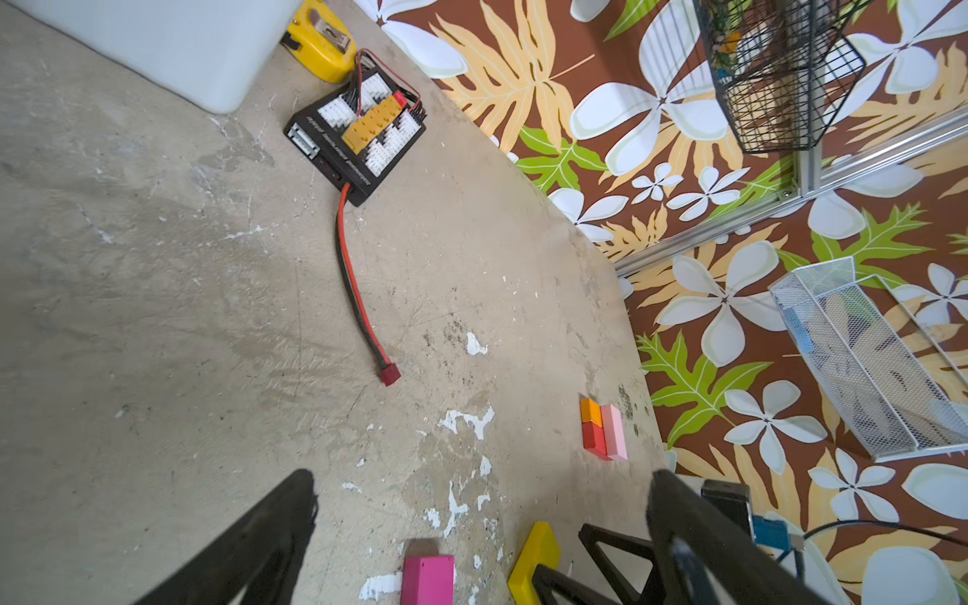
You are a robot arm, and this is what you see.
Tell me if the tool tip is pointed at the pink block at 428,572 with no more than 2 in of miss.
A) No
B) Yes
A)
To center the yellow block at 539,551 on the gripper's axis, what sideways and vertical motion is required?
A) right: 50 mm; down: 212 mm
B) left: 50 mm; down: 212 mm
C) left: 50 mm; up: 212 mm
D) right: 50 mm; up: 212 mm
A)
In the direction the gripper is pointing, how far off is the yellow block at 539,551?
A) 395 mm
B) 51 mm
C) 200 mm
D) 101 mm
D)
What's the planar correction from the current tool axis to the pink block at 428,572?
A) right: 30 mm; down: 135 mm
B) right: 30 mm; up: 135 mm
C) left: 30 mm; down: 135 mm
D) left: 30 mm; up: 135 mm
C)
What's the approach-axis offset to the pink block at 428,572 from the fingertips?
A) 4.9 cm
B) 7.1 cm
A)
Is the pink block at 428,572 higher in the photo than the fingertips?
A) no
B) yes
A)
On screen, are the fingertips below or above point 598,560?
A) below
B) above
B)
